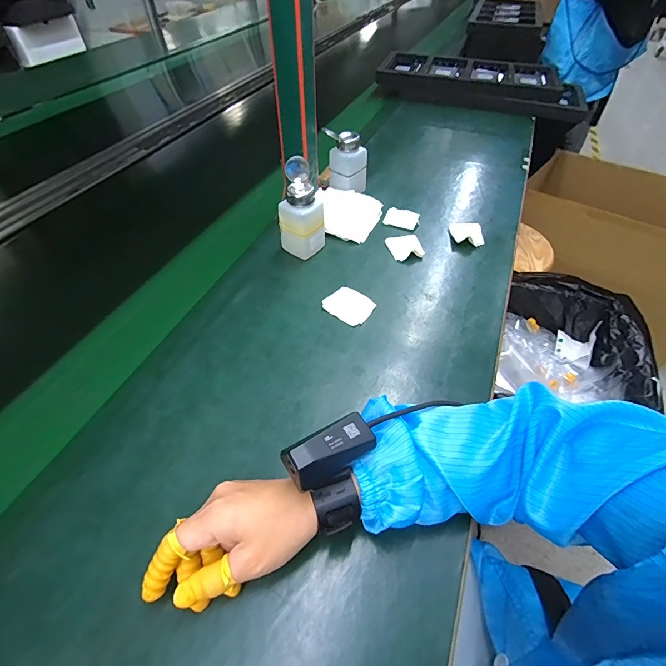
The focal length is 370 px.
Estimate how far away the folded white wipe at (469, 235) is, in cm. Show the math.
Endpoints: (450, 235), (483, 235)
Real span ≈ 5.4 cm
Span in pixels = 483 − 450 = 33 px
Distance from the camera = focal length × real span ÷ span in pixels = 370 × 5.4 ÷ 33 = 60.5 cm
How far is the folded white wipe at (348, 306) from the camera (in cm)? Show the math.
Endpoints: (327, 296), (366, 320)
Real span ≈ 6.2 cm
Span in pixels = √((366 − 327)² + (320 − 296)²) = 46 px
Distance from the camera = focal length × real span ÷ span in pixels = 370 × 6.2 ÷ 46 = 49.9 cm
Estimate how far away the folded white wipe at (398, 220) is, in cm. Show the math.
Endpoints: (385, 214), (418, 223)
Real span ≈ 6.0 cm
Span in pixels = √((418 − 385)² + (223 − 214)²) = 34 px
Distance from the camera = focal length × real span ÷ span in pixels = 370 × 6.0 ÷ 34 = 65.3 cm
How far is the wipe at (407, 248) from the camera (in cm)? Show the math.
Endpoints: (386, 247), (422, 247)
Real span ≈ 5.7 cm
Span in pixels = 422 − 386 = 36 px
Distance from the camera = focal length × real span ÷ span in pixels = 370 × 5.7 ÷ 36 = 58.6 cm
